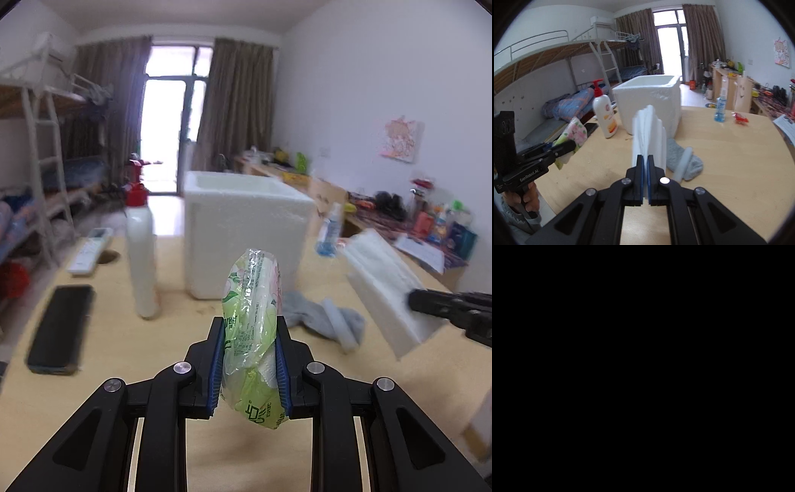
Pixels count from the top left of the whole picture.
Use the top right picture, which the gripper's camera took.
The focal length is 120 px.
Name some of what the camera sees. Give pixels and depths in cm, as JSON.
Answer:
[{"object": "pump bottle", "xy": [605, 115], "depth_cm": 35.3}, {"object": "counter", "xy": [729, 151], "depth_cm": 26.1}, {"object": "white foam box", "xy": [650, 100], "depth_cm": 28.4}, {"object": "grey sock", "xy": [695, 167], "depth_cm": 22.9}, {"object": "red wrapper", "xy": [740, 119], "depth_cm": 33.0}]

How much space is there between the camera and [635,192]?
7.1 cm

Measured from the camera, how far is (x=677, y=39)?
8.774 ft

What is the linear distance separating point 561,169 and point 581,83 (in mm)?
2726

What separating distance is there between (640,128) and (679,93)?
256 millimetres

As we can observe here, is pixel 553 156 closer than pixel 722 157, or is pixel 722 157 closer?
pixel 553 156

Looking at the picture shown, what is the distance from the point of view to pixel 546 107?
1.427 metres

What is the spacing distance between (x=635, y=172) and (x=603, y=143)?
31.9 centimetres

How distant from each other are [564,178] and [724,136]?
51.8 centimetres

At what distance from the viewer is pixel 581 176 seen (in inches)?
10.52

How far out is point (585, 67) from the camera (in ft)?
7.719

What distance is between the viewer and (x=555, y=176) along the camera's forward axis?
0.877 ft

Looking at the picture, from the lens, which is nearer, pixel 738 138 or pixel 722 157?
pixel 722 157

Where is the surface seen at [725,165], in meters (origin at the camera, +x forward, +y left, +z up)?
(0.228, -0.202, -0.094)

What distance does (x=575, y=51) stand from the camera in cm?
157.3

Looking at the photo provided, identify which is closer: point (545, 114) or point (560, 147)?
point (560, 147)

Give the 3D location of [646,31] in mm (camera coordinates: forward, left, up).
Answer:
(2660, -35, 3000)

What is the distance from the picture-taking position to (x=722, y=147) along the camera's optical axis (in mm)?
279
